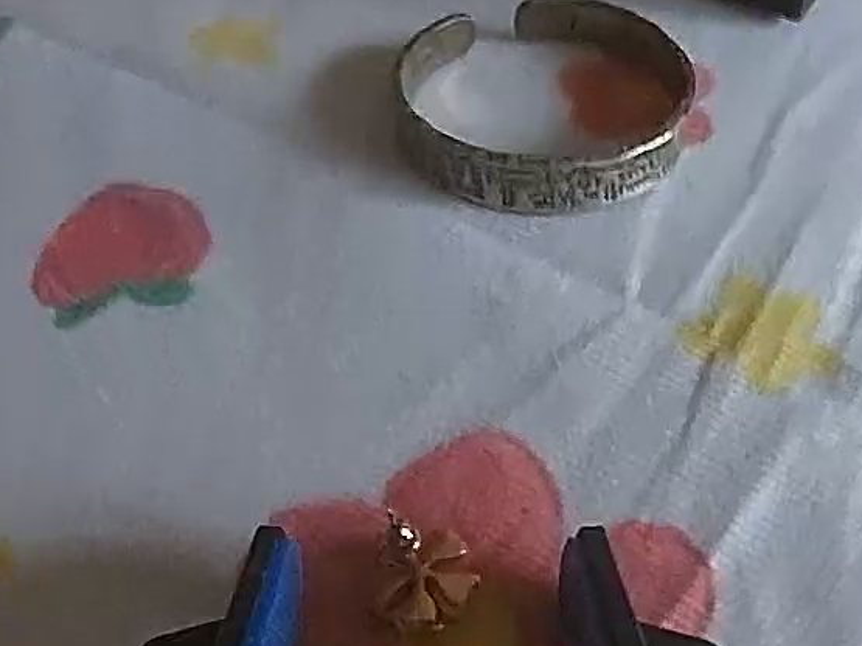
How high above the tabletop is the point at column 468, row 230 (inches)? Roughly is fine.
0
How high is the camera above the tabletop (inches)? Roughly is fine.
5
